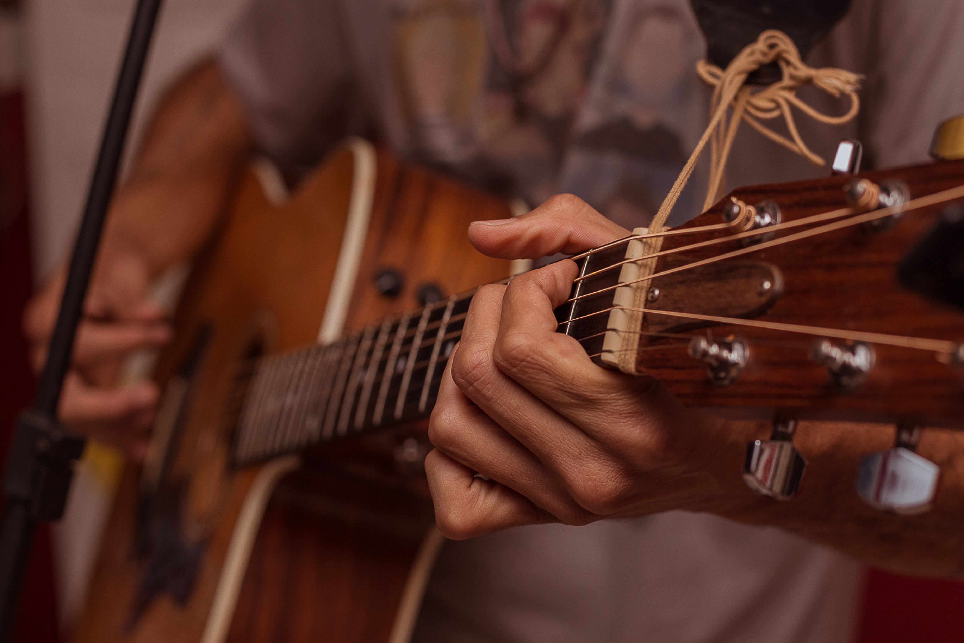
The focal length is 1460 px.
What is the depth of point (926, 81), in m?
0.716
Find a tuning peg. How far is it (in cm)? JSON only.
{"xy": [898, 476], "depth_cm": 47.2}
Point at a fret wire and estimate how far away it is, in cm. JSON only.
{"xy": [391, 367], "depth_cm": 68.4}
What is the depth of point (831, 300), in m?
0.488
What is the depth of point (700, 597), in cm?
86.5
